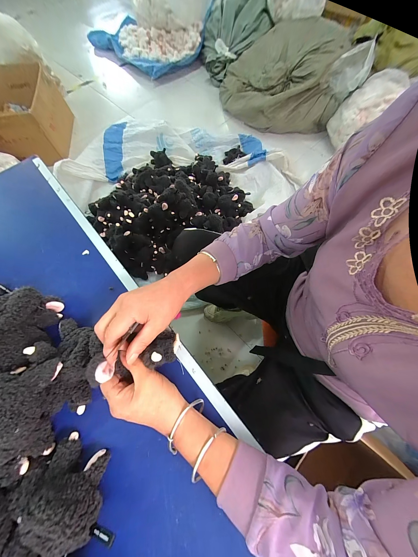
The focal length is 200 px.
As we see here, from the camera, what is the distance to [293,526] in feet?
0.676

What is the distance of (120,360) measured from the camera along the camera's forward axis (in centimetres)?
27.8

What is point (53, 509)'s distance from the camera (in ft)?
0.732

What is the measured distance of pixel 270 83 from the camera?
115.4cm

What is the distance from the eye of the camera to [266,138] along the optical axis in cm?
117.6

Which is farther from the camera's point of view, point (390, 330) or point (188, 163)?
point (188, 163)

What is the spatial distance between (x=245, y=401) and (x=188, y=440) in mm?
199

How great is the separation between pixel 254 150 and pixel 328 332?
1.165 m

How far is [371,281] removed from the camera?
0.216 m

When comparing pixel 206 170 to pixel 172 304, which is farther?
pixel 206 170

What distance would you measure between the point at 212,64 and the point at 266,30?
1.236 feet

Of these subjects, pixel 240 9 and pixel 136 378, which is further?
pixel 240 9

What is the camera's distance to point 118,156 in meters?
1.220

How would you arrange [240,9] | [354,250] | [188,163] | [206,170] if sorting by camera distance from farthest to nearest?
[240,9]
[188,163]
[206,170]
[354,250]

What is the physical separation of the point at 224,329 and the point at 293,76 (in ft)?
4.534

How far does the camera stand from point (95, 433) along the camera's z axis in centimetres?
30.2

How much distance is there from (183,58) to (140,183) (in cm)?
132.8

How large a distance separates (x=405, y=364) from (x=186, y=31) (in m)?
2.305

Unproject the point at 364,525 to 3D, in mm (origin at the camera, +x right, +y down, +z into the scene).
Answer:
(146, 232, 189)

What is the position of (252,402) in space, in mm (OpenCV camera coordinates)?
(88, 251, 406)

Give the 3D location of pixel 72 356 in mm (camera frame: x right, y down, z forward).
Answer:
(-199, 114, 292)

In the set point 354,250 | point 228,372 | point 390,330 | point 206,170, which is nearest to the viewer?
point 390,330

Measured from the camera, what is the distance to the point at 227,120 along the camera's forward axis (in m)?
1.354
